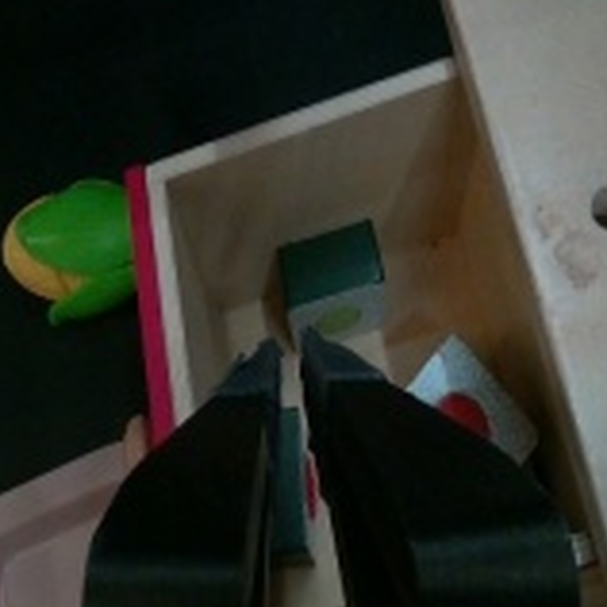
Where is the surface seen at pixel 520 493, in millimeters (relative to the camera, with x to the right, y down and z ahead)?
(28, 18, 80)

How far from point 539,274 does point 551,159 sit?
0.078 ft

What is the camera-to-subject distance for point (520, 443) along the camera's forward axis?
0.184 meters

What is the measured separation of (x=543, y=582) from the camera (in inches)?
2.89

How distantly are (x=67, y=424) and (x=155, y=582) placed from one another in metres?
0.210

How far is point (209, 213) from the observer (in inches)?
7.68

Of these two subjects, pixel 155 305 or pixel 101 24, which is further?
pixel 101 24

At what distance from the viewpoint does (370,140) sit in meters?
0.190

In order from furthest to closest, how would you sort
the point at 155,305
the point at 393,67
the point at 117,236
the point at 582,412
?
the point at 393,67, the point at 117,236, the point at 155,305, the point at 582,412

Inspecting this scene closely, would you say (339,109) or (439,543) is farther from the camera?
(339,109)

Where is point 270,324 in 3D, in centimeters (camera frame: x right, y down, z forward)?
(-1.4, 0.6, 24.7)

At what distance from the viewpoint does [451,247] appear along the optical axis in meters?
0.251

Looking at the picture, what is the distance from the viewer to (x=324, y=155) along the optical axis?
189 millimetres

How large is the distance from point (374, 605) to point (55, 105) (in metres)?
0.283

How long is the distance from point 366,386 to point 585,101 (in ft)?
0.300

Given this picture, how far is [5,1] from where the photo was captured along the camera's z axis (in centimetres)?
34.8

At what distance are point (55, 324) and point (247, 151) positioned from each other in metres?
0.146

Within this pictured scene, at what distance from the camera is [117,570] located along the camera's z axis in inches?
2.80

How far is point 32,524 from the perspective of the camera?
9.69 inches

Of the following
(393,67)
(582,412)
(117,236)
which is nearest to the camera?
(582,412)

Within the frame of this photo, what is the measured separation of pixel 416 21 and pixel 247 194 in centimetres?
15.8

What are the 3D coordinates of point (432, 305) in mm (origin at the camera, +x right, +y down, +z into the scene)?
(51, 0, 247)

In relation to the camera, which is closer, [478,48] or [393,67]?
[478,48]
